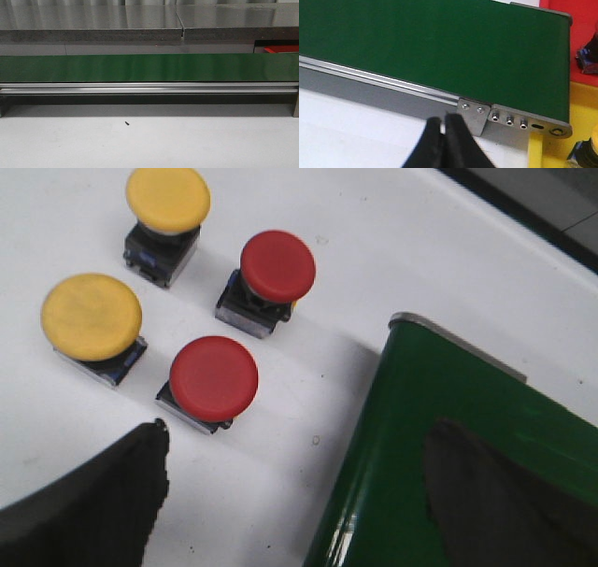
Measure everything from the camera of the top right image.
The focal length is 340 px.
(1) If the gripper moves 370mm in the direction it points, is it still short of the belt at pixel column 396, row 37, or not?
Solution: Nope.
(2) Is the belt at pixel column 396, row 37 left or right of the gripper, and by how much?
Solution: Left: 5.5cm.
